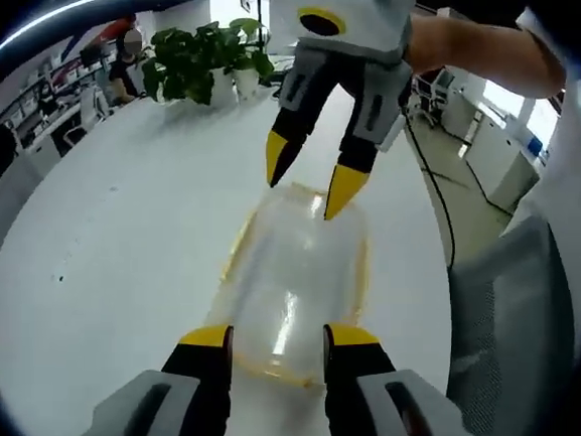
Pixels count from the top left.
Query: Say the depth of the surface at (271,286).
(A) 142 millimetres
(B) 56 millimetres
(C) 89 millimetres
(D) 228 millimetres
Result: D
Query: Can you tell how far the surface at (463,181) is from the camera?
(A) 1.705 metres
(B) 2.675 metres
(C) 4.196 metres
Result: A
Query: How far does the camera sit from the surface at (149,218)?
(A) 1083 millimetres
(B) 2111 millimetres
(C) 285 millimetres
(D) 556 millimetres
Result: C
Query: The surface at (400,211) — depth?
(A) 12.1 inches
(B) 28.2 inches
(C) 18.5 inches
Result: A
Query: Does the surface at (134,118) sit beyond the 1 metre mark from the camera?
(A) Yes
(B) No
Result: B
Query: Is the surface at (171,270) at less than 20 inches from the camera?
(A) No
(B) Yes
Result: B
